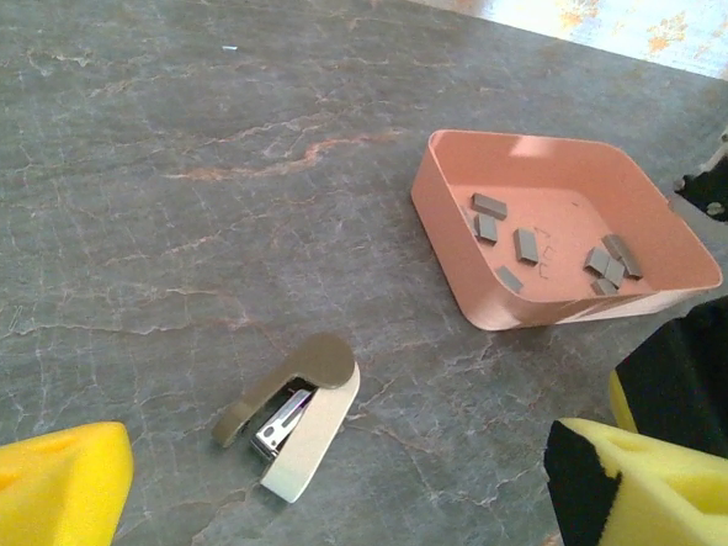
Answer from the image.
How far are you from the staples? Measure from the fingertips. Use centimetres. 27.4
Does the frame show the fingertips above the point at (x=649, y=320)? no
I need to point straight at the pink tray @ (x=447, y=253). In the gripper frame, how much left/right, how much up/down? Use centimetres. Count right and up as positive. [6.7, -4.5]
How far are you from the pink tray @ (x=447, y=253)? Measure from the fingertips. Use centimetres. 21.0
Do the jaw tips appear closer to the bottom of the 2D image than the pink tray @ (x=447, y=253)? yes
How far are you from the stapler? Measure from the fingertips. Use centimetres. 10.5
